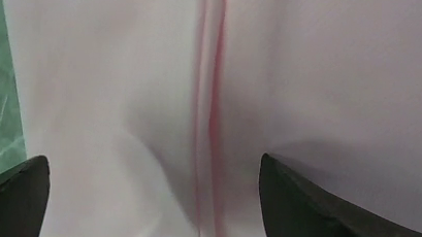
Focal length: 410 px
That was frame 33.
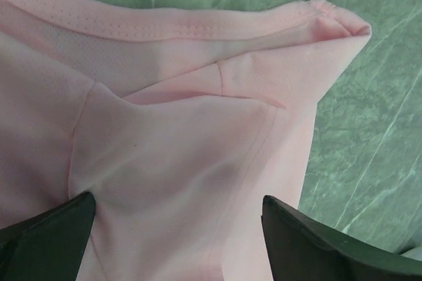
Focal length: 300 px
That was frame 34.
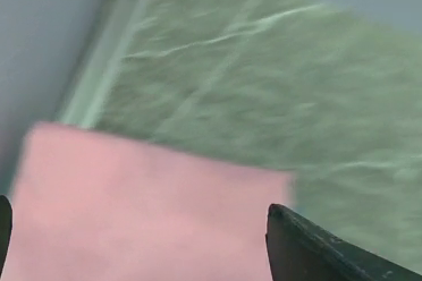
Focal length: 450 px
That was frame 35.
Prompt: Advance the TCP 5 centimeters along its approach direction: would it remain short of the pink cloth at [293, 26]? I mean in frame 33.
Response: no

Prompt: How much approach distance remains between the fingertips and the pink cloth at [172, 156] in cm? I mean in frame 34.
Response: 2.4 centimeters

